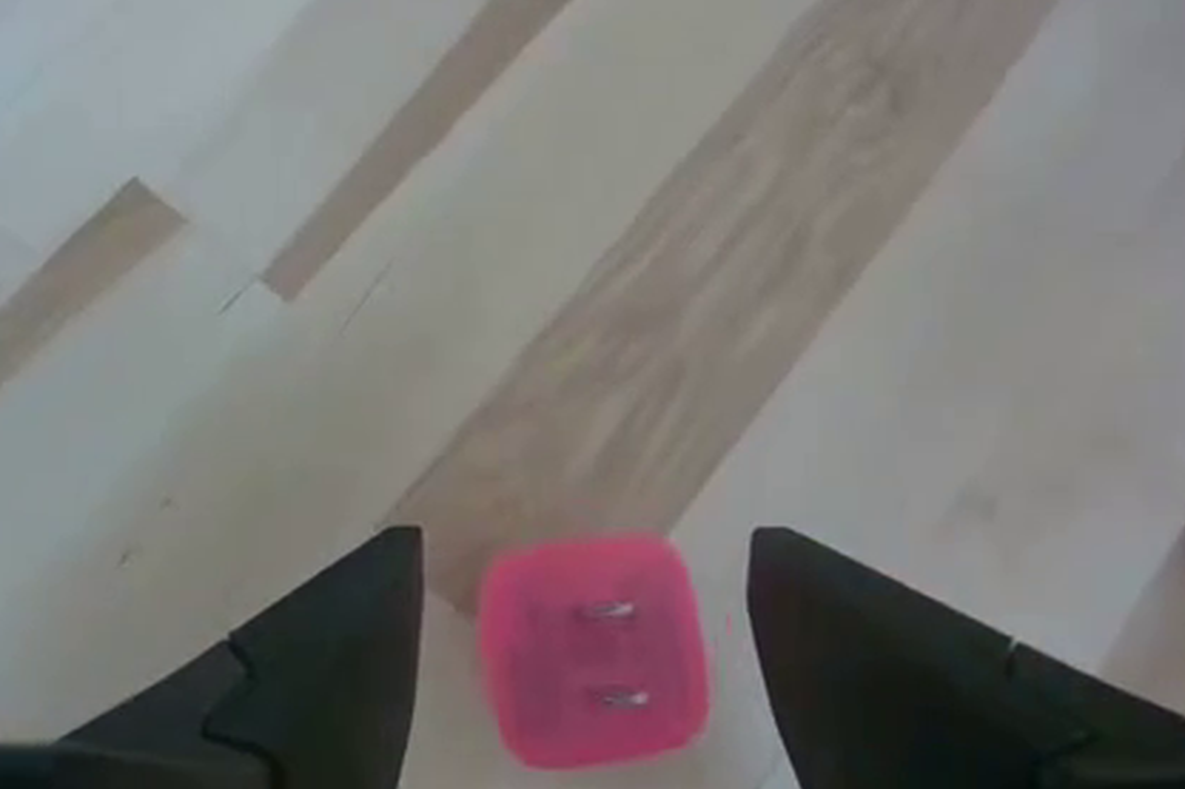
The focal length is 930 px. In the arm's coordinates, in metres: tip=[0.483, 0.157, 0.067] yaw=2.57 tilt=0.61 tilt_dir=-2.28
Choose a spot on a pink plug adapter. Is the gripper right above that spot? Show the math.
Pink plug adapter: pixel (591, 619)
Going straight down, the gripper lands at: (544, 577)
Offset right in the picture ~ 0.007 m
Offset up in the picture ~ -0.007 m
Picture right, in the arm's axes = (cos(yaw), sin(yaw)) = (cos(2.57), sin(2.57)) = (-0.841, 0.541)
Picture up, in the arm's axes = (-sin(yaw), cos(yaw)) = (-0.541, -0.841)
Move = offset right * picture right + offset up * picture up = 0.007 * (-0.841, 0.541) + (-0.007) * (-0.541, -0.841) = (-0.002, 0.010) m
Target = tip + move = (0.483, 0.157) + (-0.002, 0.010) = (0.481, 0.167) m
Length of the move = sqrt((-0.002)**2 + 0.010**2) = 0.010 m
Lined up (within 0.02 m)? 0.010 < 0.02, so yes
